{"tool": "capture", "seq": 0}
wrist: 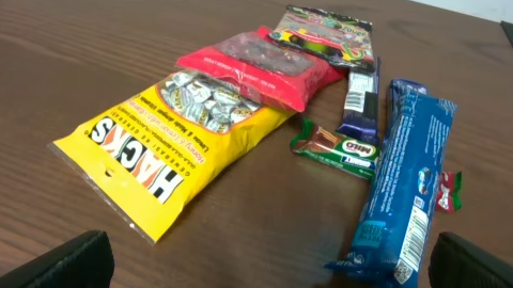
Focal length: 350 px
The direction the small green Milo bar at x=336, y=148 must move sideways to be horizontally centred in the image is left.
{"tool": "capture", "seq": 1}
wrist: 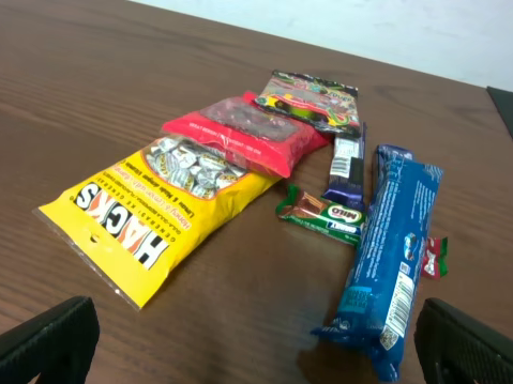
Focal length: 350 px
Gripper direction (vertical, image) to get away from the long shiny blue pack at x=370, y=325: up.
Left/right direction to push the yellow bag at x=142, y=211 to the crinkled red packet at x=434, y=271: right.
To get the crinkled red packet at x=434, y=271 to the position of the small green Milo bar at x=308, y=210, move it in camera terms 4 inches left, 2 inches up and 1 inch forward.
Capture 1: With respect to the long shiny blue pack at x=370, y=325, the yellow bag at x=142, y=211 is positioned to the left in the frame.
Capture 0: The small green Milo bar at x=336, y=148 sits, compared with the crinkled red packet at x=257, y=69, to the right in the photo.
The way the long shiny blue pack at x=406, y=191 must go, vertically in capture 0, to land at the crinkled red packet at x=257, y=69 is up.
